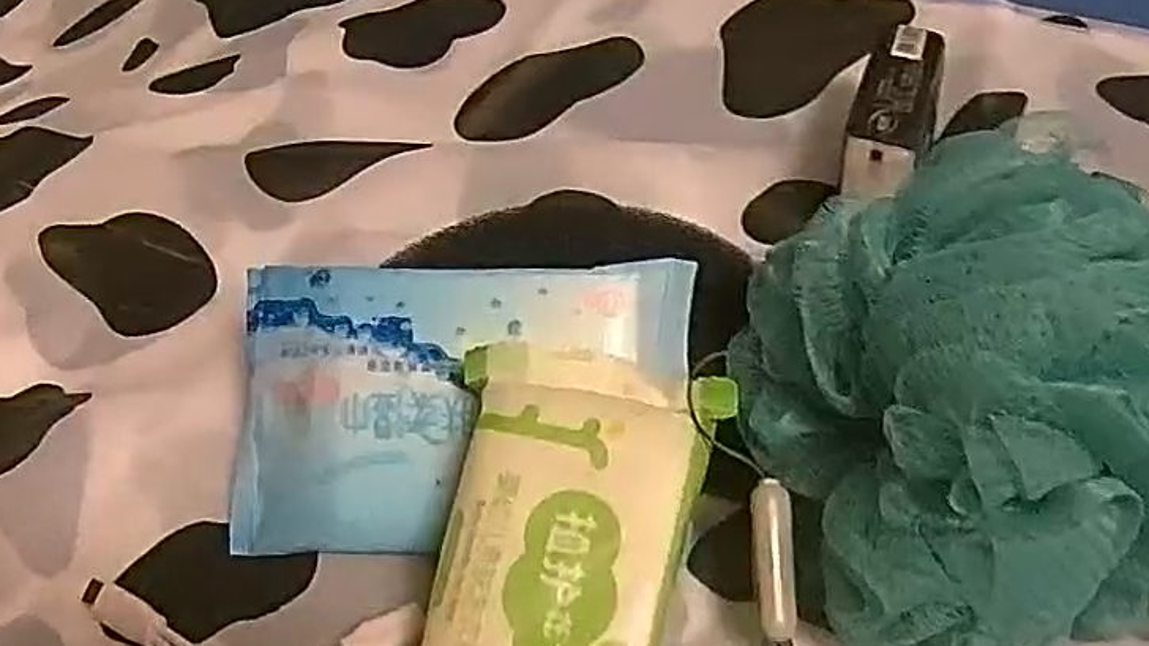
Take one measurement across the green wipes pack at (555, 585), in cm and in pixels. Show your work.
Actual size ≈ 5.3 cm
Endpoints: (440, 560), (666, 610)
Size in pixels = sqrt((666 - 440)^2 + (610 - 560)^2) = 231 px
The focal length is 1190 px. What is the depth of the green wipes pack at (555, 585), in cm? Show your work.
Depth = focal length * actual size / size in pixels = 1190 * 5.3 / 231 = 27.3 cm
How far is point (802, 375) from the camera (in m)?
0.275
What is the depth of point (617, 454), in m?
0.269
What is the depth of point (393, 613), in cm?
29.2
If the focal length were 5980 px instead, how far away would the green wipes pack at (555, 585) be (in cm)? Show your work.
Depth = focal length * actual size / size in pixels = 5980 * 5.3 / 231 = 137.2 cm
